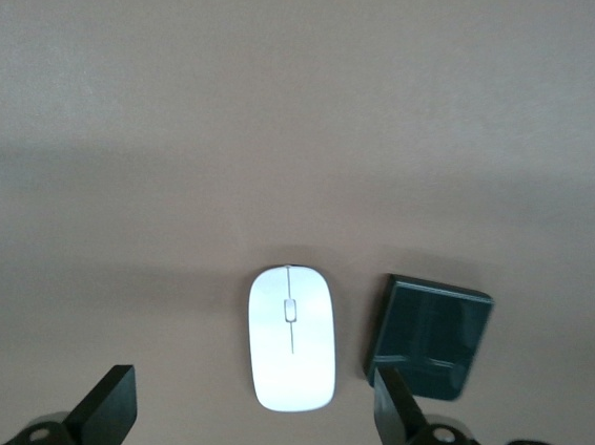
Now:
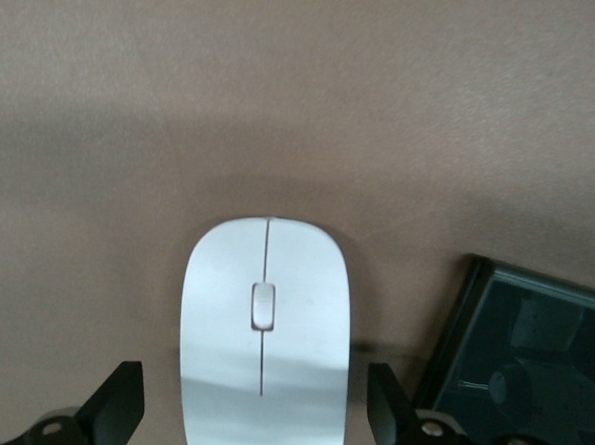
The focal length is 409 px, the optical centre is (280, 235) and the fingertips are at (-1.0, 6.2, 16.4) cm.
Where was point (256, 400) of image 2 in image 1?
[290, 356]
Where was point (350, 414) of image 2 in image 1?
[336, 365]
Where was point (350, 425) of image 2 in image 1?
[336, 372]
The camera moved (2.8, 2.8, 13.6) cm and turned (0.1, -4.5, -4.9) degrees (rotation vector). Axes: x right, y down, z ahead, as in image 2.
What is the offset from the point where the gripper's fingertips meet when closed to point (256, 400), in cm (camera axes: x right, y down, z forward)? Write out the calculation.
Same point in image 1: (290, 356)
Lens distortion: small
Without the rotation = (290, 356) rotated by (-0.1, 4.5, 4.9) degrees = (312, 359)
Shift in x = 312 - 256 = 56 px
Pixels from centre = 312 - 280 = 32 px
Depth = (focal length × move right - pixels from centre × move ahead) / shift = (409 × 2.8 - 32 × 13.6) / 56 = (1145.2 - 435.2) / 56 = 710 / 56 = 12.7 cm
Right of the camera = (x - centre x) × depth / focal length = (256 - 280) × 12.7 / 409 = -0.7 cm
Down from the camera = (y - centre y) × depth / focal length = (400 - 235) × 12.7 / 409 = 5.1 cm
Offset = (right, down, depth) - fingertips = (-0.7, 5.1, 12.7) - (-1.0, 6.2, 16.4) = (0.3, -1.1, -3.7) cm
Is that point where the fingertips would close? maybe
